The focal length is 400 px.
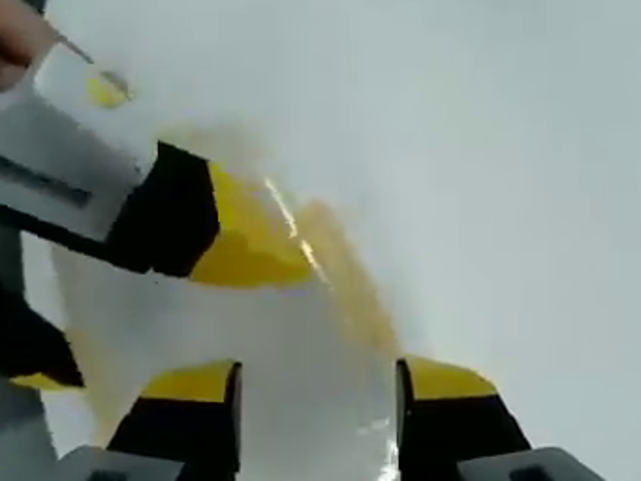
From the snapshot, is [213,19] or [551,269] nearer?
[551,269]

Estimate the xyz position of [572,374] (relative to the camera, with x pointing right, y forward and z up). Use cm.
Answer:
(15.0, 19.7, -8.8)

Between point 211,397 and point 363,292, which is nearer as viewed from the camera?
point 211,397

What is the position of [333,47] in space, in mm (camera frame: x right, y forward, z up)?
(9, 240, 126)

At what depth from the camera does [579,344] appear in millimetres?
200

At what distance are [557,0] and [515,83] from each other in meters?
0.11

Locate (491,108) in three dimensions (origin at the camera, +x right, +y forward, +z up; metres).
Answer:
(0.110, 0.227, 0.081)

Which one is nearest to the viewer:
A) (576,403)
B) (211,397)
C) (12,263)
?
(211,397)

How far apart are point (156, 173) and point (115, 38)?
0.861 feet

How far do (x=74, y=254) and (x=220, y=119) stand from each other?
0.14 metres

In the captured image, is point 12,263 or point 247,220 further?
point 12,263

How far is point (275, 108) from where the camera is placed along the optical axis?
235mm

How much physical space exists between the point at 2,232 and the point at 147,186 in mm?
262

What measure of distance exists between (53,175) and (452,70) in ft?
0.79

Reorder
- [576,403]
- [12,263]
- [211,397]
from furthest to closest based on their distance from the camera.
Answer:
1. [12,263]
2. [576,403]
3. [211,397]

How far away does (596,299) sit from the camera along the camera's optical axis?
203 mm

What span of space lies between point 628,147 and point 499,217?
12.5 centimetres

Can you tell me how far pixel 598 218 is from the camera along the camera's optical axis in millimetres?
210

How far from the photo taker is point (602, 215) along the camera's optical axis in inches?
8.30

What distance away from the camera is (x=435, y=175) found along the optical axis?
22.2 centimetres

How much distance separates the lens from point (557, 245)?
0.690 ft

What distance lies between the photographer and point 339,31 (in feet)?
0.80

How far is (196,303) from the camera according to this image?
220 mm
